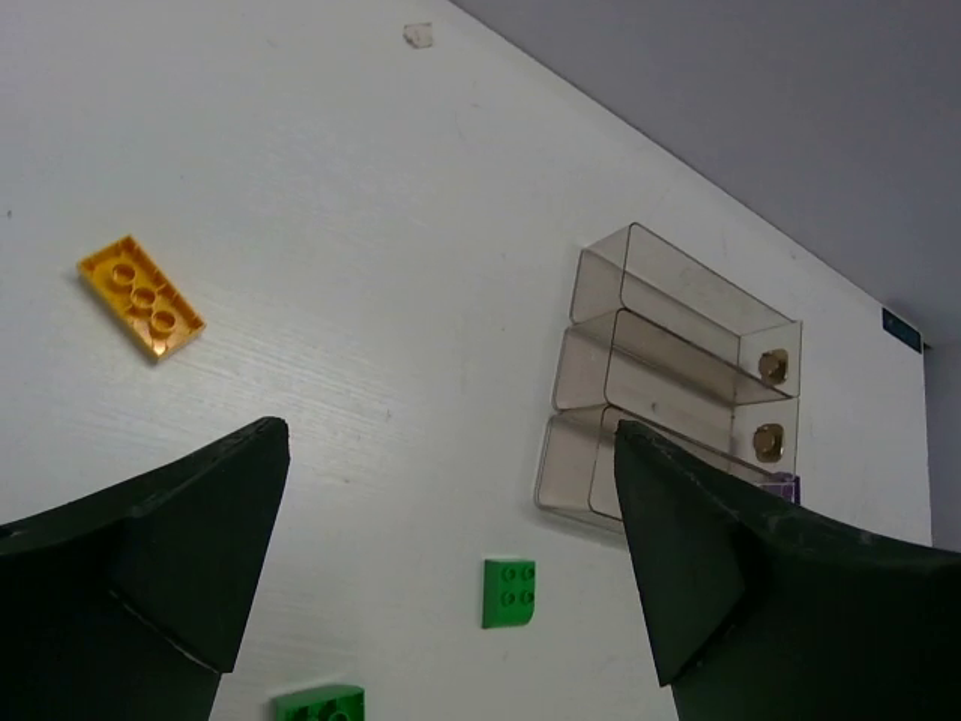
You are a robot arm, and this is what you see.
teleop here, will the small green studded plastic brick at [508, 579] fit between the pads at 2 centimetres open? Answer yes or no. No
gripper aperture needed for the orange-yellow lego in cm? Just the number. 3.3
How much length does the orange-yellow lego have in cm? Just the number. 6.5
Is it the orange-yellow lego or the small green studded plastic brick at [508, 579] that's farther from the camera? small green studded plastic brick
